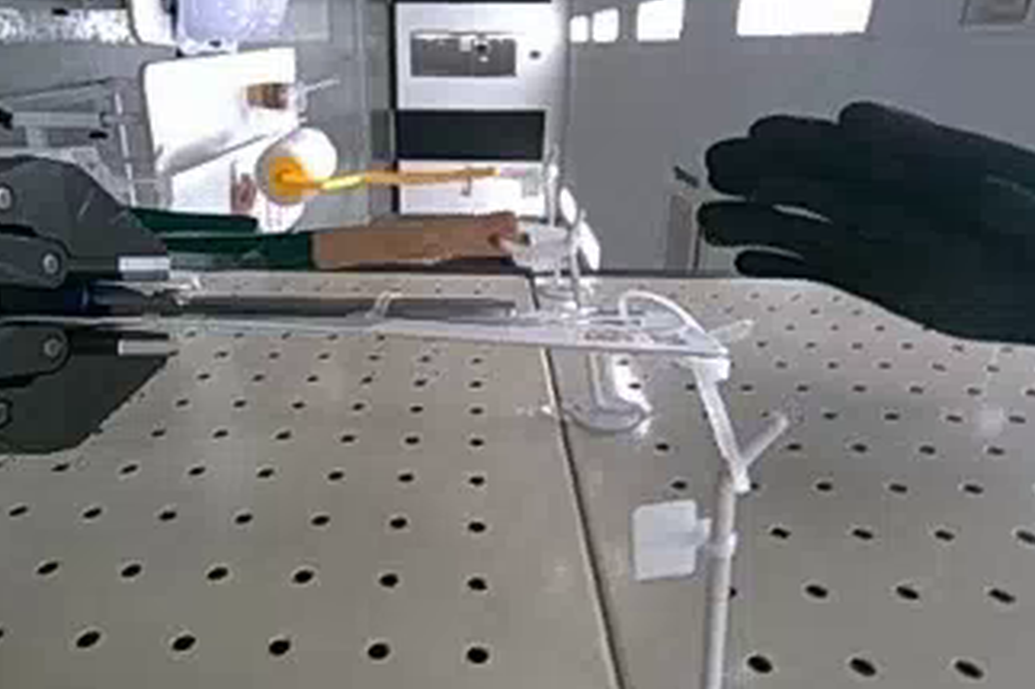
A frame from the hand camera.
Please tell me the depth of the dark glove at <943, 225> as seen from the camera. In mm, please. The dark glove at <943, 225> sits 263 mm from the camera.
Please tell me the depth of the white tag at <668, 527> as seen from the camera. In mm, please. The white tag at <668, 527> sits 146 mm from the camera.
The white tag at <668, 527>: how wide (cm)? To fit around the white tag at <668, 527>, the fingers should spread 1.5 cm.
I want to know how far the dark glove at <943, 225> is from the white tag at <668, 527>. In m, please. A straight line from the dark glove at <943, 225> to the white tag at <668, 527> would be 0.200 m long.
